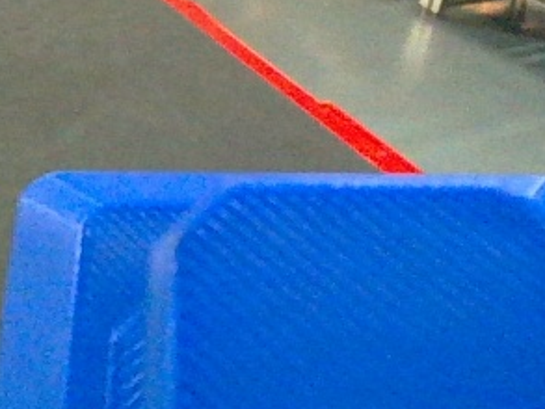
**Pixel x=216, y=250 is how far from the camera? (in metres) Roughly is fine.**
Around 0.07 m.

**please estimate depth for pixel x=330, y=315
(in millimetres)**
Around 68 mm.

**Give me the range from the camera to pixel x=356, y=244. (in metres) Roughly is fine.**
Around 0.07 m.

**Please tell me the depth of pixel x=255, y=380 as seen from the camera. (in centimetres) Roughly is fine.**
Around 6 cm.

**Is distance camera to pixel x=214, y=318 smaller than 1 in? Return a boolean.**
False

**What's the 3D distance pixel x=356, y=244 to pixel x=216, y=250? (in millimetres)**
Around 13 mm.

